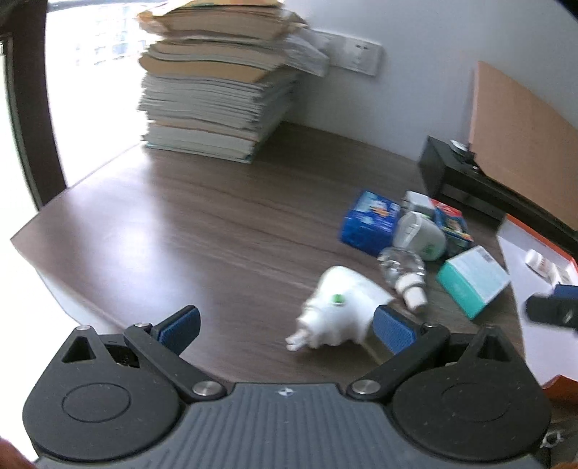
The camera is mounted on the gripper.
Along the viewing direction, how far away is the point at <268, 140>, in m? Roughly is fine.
0.50 m
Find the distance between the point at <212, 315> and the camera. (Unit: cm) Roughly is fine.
22 cm
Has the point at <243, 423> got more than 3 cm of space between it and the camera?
yes
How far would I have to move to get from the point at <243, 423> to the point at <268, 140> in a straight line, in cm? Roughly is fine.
51 cm
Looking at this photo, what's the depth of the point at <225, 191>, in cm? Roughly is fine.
35 cm
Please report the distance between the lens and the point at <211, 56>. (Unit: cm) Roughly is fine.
29 cm
